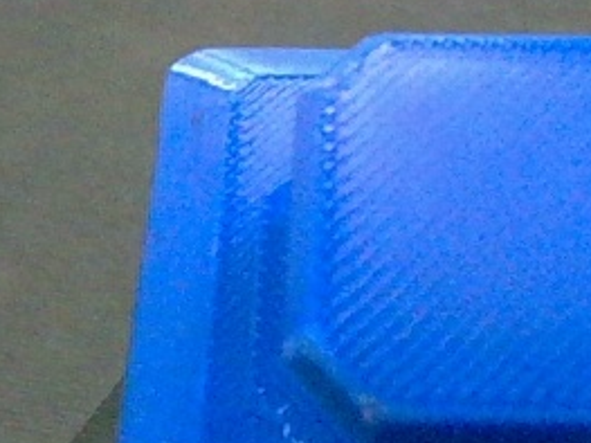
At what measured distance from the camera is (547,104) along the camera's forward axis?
0.222ft

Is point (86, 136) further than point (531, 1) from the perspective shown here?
No

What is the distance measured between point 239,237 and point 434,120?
0.02 meters

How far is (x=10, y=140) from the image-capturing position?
399 millimetres

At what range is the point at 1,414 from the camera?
0.30 metres

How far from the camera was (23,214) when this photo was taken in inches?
14.33

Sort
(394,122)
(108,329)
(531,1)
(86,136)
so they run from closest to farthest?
(394,122), (108,329), (86,136), (531,1)

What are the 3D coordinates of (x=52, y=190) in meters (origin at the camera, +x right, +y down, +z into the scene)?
(-0.098, -0.013, 0.376)

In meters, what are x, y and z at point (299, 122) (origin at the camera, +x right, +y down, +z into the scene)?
(0.000, -0.007, 0.067)

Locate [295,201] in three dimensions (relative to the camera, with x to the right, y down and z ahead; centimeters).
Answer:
(0.0, -0.2, 6.6)

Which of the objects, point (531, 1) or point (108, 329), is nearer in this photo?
point (108, 329)

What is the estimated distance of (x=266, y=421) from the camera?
6.4cm

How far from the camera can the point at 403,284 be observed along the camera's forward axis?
0.206 ft

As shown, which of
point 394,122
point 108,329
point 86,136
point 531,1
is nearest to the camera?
point 394,122

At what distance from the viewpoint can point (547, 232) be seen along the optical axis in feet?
0.21

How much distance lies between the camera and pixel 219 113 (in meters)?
0.07

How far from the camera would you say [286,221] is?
0.217ft

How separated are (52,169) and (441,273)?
13.43 inches

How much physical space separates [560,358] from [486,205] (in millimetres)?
12

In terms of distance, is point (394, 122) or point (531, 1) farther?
point (531, 1)

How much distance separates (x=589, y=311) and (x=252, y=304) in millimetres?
23
